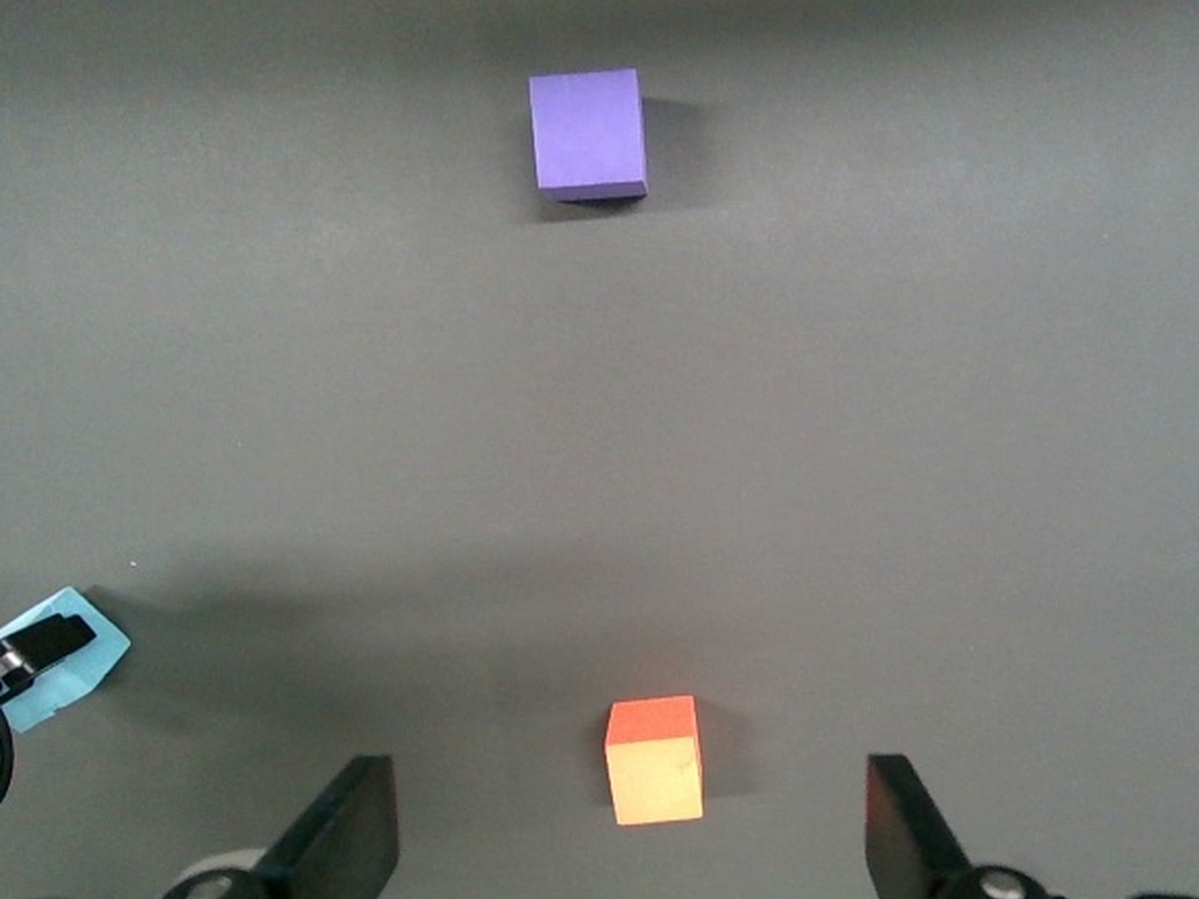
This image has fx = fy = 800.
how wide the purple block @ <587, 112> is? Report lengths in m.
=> approximately 0.061 m
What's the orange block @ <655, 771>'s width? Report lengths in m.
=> approximately 0.061 m
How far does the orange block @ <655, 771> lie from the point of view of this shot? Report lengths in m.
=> approximately 0.535 m
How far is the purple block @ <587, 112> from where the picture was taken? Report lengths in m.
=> approximately 0.447 m
